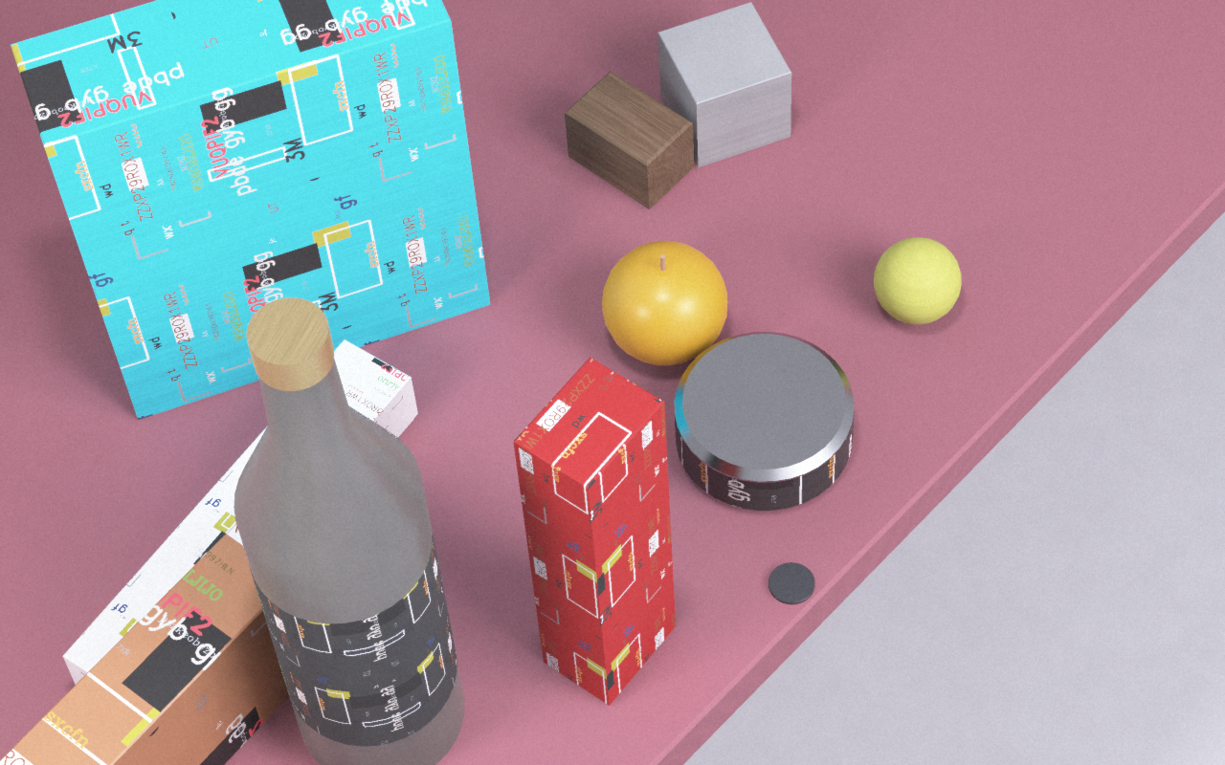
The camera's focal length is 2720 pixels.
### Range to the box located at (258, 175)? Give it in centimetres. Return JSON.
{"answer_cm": 122}

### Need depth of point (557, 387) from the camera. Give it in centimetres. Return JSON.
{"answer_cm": 133}

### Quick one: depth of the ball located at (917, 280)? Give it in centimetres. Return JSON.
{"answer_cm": 131}

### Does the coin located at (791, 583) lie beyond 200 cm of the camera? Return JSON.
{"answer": false}

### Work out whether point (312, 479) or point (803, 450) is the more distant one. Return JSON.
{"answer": "point (803, 450)"}

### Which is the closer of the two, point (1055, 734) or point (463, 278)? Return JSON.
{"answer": "point (463, 278)"}

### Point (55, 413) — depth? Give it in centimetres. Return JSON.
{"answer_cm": 134}

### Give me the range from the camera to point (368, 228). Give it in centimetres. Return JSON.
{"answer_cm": 128}

